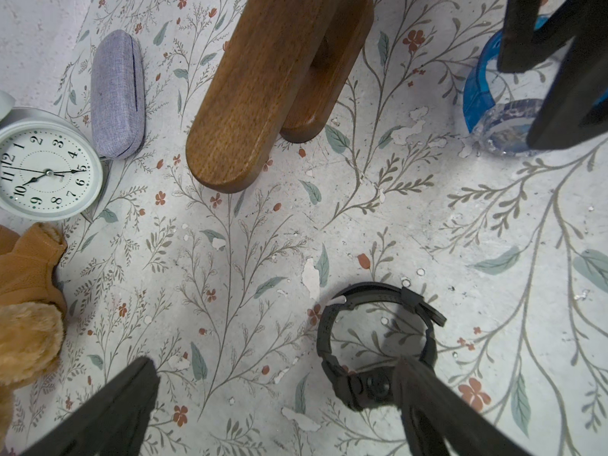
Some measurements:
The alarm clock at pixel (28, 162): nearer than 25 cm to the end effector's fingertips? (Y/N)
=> N
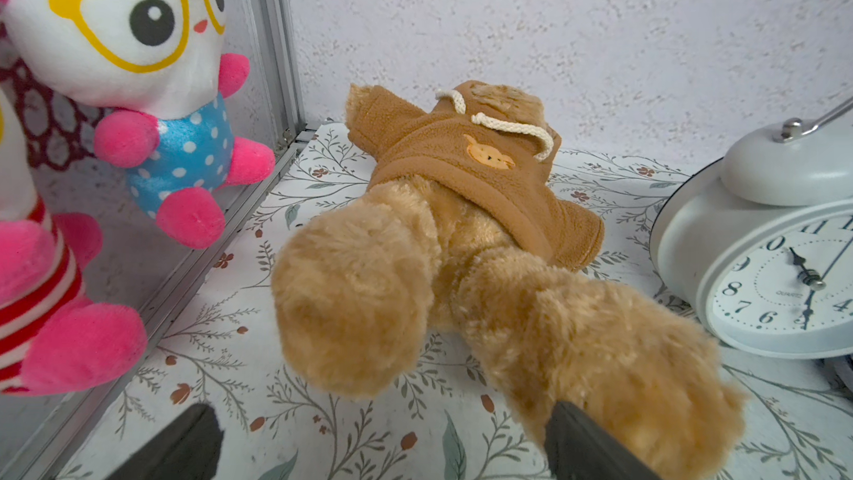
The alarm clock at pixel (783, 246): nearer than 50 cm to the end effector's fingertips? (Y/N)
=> Y
